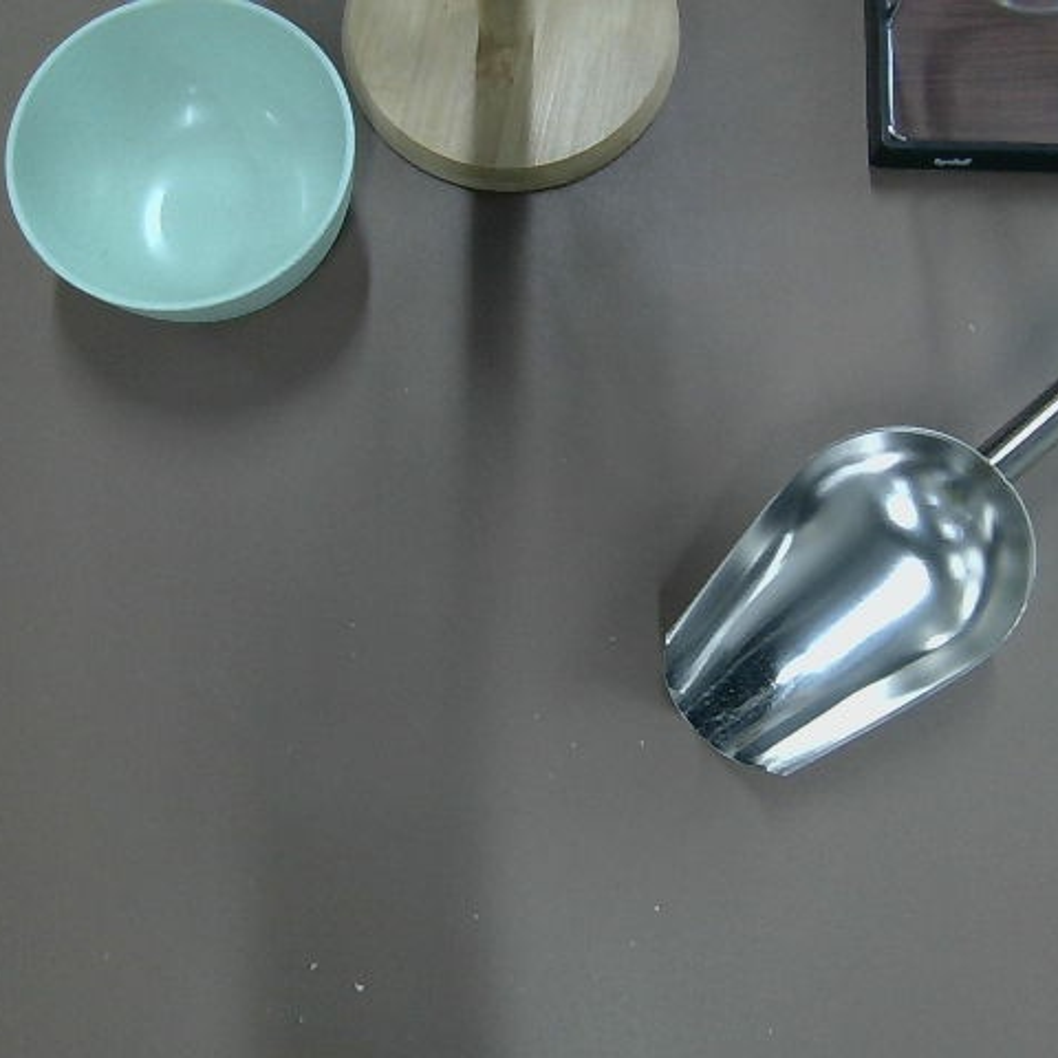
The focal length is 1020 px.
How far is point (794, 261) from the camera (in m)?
0.446
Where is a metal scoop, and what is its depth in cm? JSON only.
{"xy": [880, 578], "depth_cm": 39.5}
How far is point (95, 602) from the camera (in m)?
0.419
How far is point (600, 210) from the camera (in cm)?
45.1
